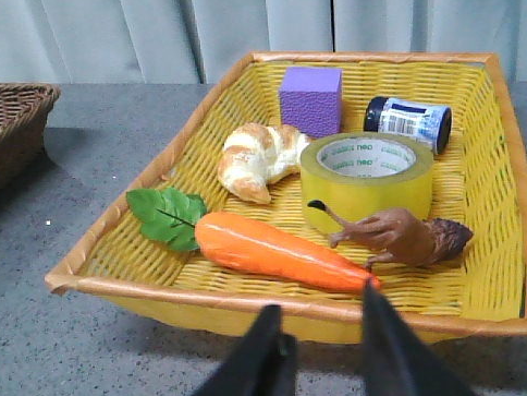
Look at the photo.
1. Would you say the yellow basket near (491,290) is left or right of the gripper?
right
2. With 550 mm more along my pointing direction, would I still be short of the brown toy near (407,239)?
no
3. side-to-side offset of the croissant near (259,154) from fingertips
left by 56 mm
